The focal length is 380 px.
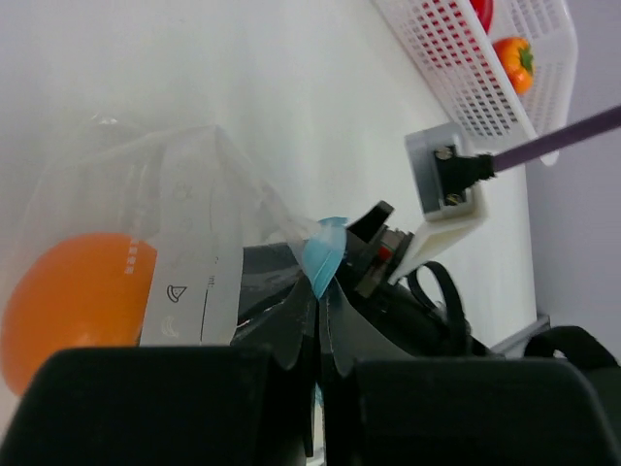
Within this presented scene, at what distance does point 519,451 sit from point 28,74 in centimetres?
28.3

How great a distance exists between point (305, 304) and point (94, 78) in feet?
0.735

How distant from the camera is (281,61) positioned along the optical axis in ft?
1.100

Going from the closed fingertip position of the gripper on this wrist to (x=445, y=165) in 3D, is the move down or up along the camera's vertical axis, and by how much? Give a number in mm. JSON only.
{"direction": "up", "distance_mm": 47}

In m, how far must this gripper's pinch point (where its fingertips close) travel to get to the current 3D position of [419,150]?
0.068

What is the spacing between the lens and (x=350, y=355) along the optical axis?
0.234ft

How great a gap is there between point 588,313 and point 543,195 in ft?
0.728

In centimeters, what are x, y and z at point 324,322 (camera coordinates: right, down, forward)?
(0.2, 2.2, 9.4)

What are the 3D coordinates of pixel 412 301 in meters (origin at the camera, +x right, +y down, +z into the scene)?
(0.048, 0.034, 0.187)

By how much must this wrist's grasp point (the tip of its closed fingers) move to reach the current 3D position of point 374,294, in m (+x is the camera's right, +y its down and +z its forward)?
(0.023, 0.006, 0.008)

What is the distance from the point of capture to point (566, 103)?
52.0cm

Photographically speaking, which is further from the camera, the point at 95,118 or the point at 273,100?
the point at 273,100

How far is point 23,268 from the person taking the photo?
0.212 metres

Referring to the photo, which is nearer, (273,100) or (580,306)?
(273,100)

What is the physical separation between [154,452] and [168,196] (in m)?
0.254

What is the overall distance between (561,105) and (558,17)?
0.142 m

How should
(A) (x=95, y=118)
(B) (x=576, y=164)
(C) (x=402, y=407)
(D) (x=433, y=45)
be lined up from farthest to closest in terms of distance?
(B) (x=576, y=164) > (D) (x=433, y=45) > (A) (x=95, y=118) > (C) (x=402, y=407)

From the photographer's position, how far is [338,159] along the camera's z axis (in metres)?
0.374

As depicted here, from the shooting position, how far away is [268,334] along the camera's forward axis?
86 mm

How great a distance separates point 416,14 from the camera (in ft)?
1.299

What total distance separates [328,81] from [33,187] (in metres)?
0.265

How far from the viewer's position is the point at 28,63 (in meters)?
0.217

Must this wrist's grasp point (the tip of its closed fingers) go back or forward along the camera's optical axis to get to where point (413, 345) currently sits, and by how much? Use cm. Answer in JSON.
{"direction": "forward", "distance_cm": 2.5}

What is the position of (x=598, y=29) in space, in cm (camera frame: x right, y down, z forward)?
(46.3, -33.4, 61.5)

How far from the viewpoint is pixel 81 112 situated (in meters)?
0.233

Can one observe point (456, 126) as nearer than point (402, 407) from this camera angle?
No

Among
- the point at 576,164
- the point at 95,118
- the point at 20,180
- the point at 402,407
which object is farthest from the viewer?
the point at 576,164
